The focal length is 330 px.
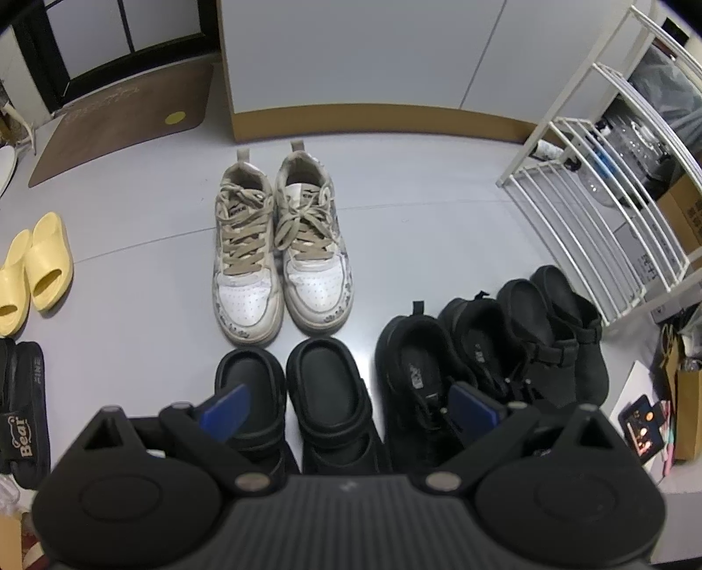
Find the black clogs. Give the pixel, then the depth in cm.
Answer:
[327, 387], 39.7 cm

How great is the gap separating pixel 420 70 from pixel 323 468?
2.243 ft

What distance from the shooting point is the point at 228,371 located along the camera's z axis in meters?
0.40

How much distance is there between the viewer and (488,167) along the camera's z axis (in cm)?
66.5

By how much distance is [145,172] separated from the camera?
0.55 metres

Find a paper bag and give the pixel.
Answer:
[685,408]

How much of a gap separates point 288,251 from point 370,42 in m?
0.40

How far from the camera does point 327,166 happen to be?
1.957 feet

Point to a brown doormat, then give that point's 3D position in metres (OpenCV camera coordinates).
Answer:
[119, 119], at (-0.636, -0.528, 0.609)

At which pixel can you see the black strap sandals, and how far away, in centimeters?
(557, 333), 47.0 centimeters

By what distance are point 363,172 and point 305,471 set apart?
1.761ft

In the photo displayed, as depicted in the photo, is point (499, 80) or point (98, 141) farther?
point (98, 141)

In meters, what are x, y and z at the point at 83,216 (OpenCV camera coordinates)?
(-0.569, -0.200, 0.500)

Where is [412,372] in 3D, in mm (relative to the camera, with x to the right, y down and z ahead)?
(88, 87, 435)

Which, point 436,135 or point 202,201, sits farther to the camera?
point 436,135

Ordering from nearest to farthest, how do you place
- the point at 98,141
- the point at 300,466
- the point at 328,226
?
the point at 300,466 → the point at 328,226 → the point at 98,141

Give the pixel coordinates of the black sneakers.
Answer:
(421,373)

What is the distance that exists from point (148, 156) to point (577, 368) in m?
0.95

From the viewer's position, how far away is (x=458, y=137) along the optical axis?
0.69 metres

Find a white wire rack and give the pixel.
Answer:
(614,176)

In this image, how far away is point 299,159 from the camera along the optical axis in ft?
1.52

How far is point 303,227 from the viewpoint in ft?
1.43

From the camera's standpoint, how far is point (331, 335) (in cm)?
47.5
